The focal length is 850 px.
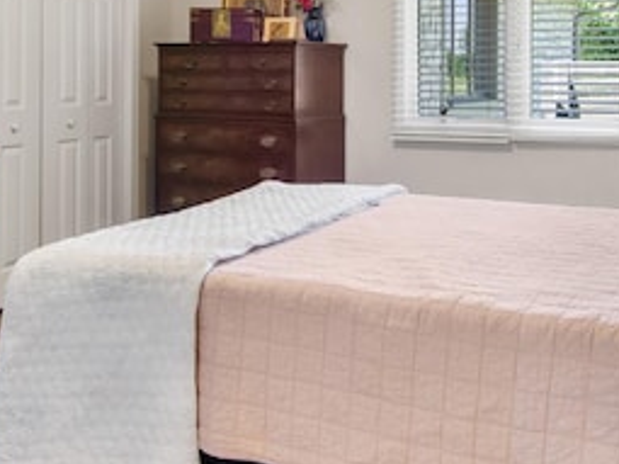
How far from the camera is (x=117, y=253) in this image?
2.00 meters

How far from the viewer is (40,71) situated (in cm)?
429

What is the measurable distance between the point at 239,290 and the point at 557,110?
9.07ft

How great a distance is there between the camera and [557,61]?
4093 millimetres

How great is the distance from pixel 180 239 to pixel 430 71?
263cm

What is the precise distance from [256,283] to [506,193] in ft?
8.84

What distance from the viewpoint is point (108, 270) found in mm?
1952

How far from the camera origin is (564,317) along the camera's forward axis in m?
1.58

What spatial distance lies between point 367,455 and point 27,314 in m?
0.85

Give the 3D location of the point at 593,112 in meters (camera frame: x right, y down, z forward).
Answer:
(1.37, -0.58, 4.04)

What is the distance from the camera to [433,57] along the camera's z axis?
4421 mm

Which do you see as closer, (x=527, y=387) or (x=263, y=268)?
(x=527, y=387)

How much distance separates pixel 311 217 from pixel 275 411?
821mm

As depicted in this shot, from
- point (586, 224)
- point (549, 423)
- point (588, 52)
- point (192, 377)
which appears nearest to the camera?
point (549, 423)

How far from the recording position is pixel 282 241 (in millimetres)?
2240

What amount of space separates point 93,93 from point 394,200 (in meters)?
2.27

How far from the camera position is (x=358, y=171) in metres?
4.67

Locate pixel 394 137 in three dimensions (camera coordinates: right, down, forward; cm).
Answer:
(46, -51, 453)

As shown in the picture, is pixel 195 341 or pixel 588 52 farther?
pixel 588 52

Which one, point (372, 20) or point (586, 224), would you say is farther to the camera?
point (372, 20)

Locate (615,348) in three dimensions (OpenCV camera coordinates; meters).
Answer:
(0.53, 0.20, 1.50)

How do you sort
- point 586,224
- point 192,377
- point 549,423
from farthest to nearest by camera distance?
1. point 586,224
2. point 192,377
3. point 549,423

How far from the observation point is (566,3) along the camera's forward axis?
4.02 meters
